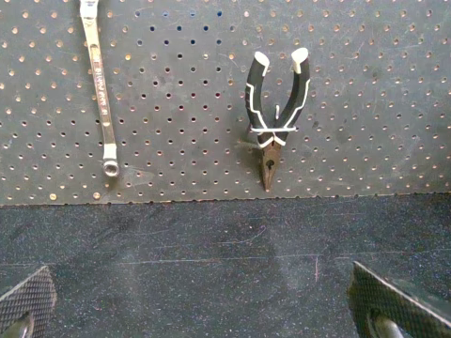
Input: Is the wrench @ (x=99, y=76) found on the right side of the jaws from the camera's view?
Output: no
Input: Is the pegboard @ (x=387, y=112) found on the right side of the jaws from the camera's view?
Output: yes
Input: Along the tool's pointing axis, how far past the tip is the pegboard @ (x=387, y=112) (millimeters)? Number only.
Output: 274
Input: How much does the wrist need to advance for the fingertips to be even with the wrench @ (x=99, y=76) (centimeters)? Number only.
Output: 22.6
